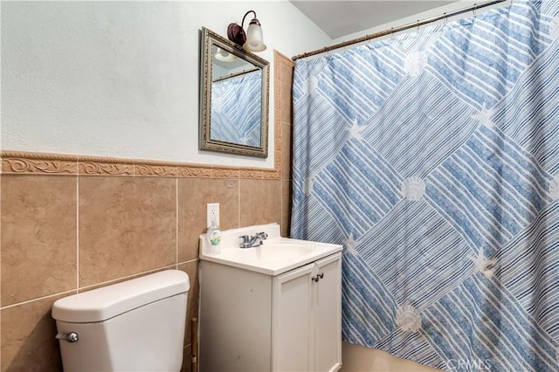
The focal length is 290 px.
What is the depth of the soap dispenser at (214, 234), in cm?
138.4
